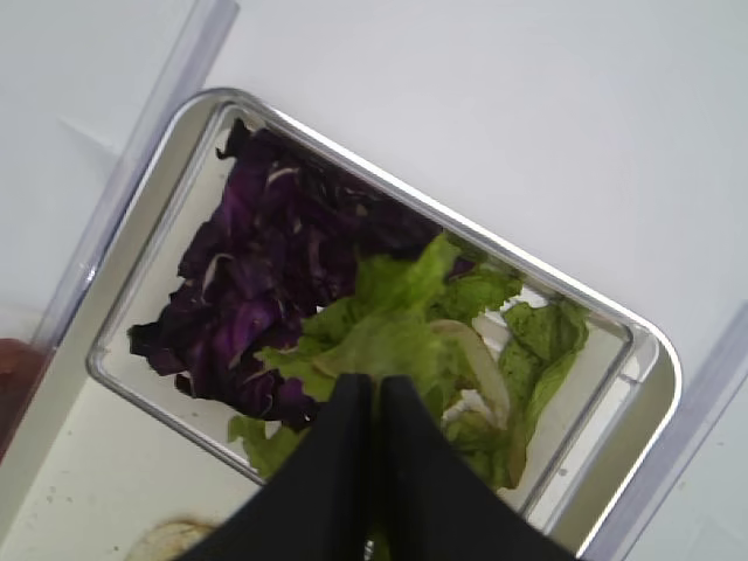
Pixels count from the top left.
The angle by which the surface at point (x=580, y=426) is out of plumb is 77 deg.
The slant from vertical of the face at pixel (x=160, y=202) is 23 deg.
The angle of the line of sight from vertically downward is 9 deg.
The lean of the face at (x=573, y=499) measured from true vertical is 56 deg.
